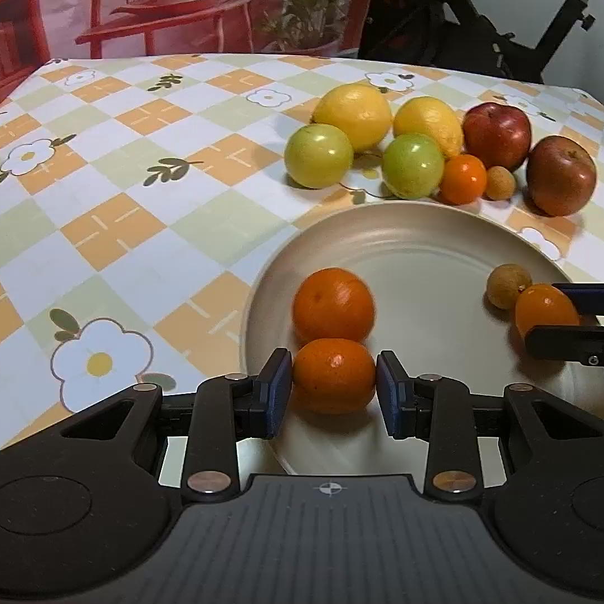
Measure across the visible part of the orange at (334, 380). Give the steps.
Physical span ≈ 2.9 cm
Edges: (334, 338), (334, 413)
Span in pixels = 413 − 338 = 75 px
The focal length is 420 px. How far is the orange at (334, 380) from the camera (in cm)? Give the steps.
Depth = focal length × physical span / span in pixels = 420 × 2.9 / 75 = 16.2 cm
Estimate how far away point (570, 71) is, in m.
1.208
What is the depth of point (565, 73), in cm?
122.6
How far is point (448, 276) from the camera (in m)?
0.245
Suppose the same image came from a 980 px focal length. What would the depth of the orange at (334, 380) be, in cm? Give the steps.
Depth = focal length × physical span / span in pixels = 980 × 2.9 / 75 = 37.9 cm
